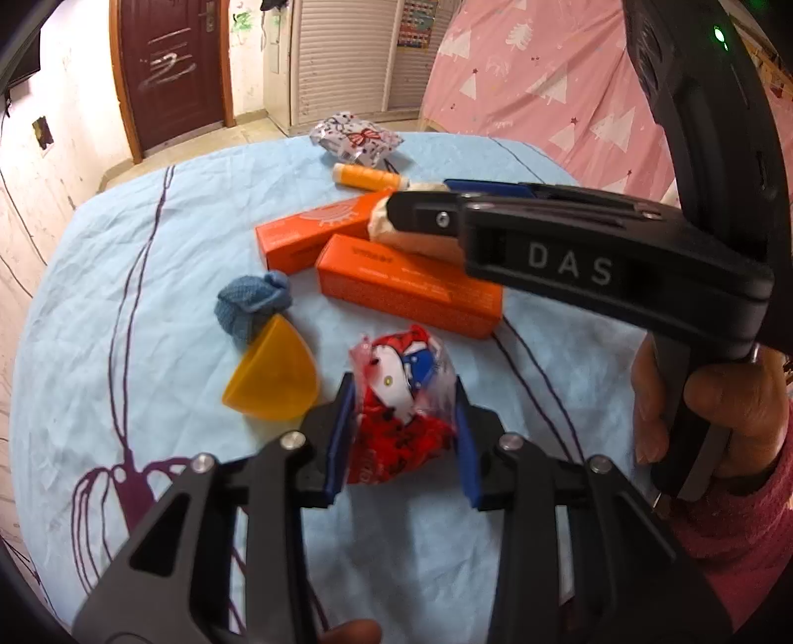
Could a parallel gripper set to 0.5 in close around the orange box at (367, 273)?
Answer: no
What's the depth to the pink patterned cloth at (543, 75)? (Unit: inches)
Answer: 38.6
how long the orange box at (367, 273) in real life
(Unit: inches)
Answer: 3.5
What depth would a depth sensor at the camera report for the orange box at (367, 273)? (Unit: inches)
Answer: 5.5
